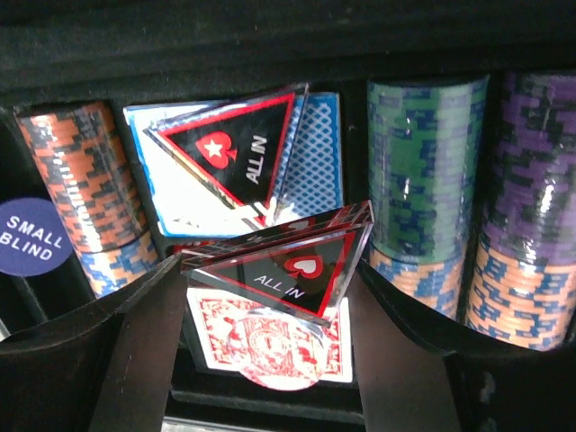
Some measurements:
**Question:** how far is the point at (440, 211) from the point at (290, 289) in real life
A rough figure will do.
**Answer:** Best guess: 6 cm.

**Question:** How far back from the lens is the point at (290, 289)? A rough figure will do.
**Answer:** 14 cm.

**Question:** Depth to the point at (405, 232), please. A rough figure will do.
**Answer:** Maybe 15 cm.

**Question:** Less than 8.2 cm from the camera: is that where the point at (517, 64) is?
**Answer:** no

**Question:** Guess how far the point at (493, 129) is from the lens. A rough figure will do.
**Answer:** That's 14 cm.

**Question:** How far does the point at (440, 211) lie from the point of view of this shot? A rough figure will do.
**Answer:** I'd estimate 14 cm.

